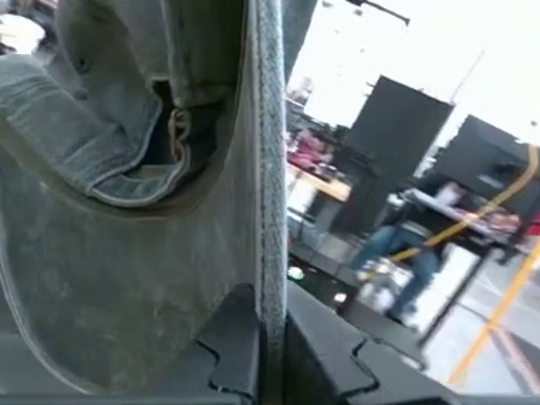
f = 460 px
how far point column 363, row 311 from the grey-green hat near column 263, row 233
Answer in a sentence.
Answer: The distance from point column 363, row 311 to the grey-green hat near column 263, row 233 is 117.5 in.
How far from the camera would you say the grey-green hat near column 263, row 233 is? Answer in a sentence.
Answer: The distance between the camera and the grey-green hat near column 263, row 233 comes out to 3.5 in.
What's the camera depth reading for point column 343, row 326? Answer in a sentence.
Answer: The estimated depth of point column 343, row 326 from the camera is 3.2 in.
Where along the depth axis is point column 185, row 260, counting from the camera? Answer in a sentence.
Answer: From the lens, point column 185, row 260 is about 5.7 in away.
